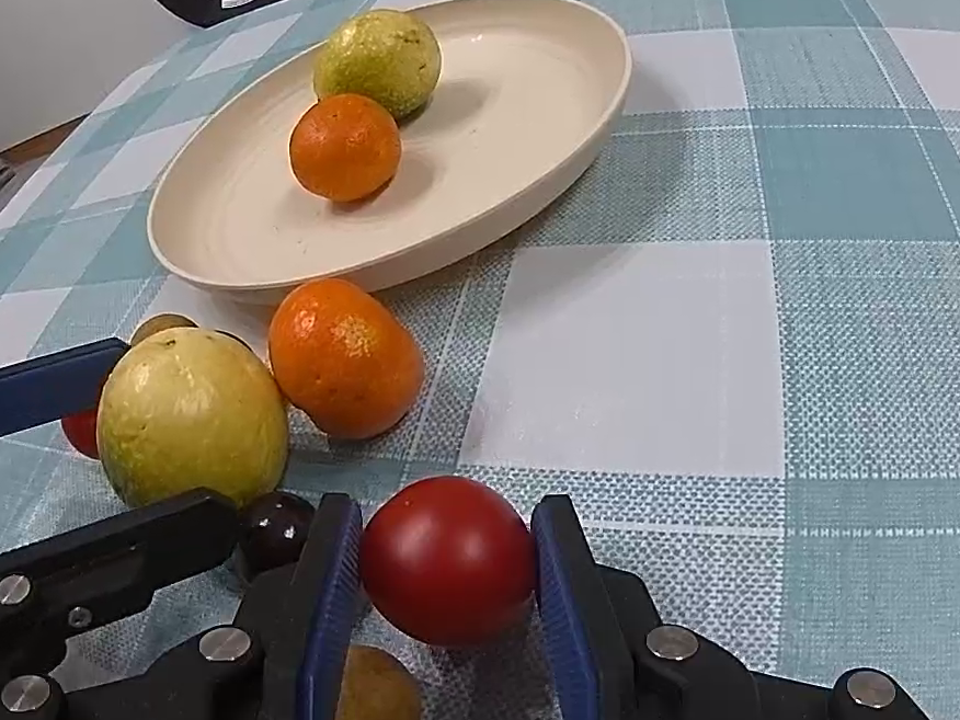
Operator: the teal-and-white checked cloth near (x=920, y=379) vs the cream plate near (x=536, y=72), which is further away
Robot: The cream plate.
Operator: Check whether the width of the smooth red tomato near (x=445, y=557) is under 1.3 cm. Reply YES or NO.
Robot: NO.
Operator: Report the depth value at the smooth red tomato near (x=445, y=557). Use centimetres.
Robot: Approx. 10.8 cm.
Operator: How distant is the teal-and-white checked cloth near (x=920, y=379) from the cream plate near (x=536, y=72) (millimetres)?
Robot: Approx. 195 mm.
